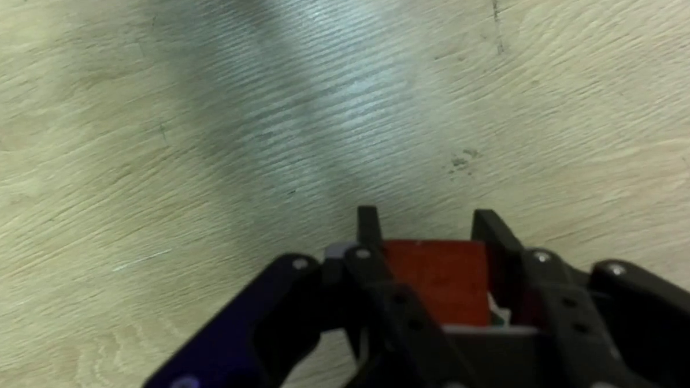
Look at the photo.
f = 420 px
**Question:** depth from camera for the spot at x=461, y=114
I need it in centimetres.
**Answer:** approx. 27.8 centimetres

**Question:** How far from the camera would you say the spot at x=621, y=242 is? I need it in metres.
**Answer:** approx. 0.264 metres

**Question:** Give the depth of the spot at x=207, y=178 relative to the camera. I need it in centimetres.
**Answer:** approx. 28.6 centimetres

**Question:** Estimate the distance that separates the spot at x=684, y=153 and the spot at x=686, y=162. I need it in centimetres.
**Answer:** approx. 0.6 centimetres

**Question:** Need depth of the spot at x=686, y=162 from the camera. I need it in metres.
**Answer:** approx. 0.266 metres

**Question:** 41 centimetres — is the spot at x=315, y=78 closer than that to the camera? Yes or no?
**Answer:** yes

